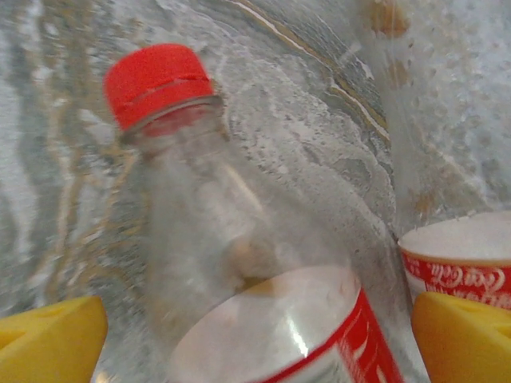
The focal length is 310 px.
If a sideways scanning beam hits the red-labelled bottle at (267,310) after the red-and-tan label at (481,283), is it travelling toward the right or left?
left
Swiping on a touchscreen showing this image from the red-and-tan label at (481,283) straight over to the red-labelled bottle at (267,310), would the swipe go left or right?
left
